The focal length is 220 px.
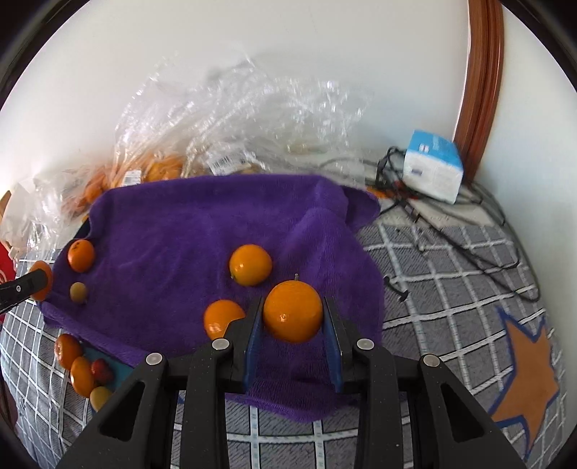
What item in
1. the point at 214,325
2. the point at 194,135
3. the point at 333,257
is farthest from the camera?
the point at 194,135

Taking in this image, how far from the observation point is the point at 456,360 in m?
0.125

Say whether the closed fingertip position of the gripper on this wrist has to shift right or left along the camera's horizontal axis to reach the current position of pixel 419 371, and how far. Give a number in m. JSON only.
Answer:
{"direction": "right", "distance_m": 0.044}

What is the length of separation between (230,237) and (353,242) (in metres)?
0.118

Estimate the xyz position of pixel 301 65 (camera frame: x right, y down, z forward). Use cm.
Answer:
(1.3, -28.7, 26.7)

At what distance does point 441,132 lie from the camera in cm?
34.2

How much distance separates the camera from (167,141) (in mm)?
294

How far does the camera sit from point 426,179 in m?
0.259

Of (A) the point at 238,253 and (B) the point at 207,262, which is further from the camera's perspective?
(B) the point at 207,262

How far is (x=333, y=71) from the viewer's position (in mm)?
275

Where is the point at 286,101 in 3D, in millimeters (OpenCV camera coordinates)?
(-9, -191, 248)

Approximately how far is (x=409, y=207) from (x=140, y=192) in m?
0.350

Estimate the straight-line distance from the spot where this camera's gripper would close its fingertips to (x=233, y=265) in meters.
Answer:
0.066

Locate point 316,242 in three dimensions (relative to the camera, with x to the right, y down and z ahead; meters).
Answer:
(0.019, -0.003, 0.179)

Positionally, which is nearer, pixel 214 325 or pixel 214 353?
pixel 214 353

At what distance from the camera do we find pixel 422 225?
0.229 m

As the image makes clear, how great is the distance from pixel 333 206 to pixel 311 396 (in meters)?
0.156

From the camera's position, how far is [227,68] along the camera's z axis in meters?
0.255

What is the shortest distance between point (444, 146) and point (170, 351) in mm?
434

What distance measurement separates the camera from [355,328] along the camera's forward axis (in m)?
0.089

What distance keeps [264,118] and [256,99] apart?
0.031m

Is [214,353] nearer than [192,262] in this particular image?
Yes

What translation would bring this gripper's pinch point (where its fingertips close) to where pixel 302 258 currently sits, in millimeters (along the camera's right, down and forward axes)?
(7, -26, 53)

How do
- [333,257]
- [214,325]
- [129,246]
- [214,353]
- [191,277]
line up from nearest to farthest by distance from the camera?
[214,353] → [214,325] → [333,257] → [191,277] → [129,246]

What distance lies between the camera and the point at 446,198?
0.256 meters

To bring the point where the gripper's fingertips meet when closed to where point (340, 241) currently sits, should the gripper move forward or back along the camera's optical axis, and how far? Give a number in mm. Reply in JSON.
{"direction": "forward", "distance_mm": 42}

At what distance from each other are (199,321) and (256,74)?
1.104 feet
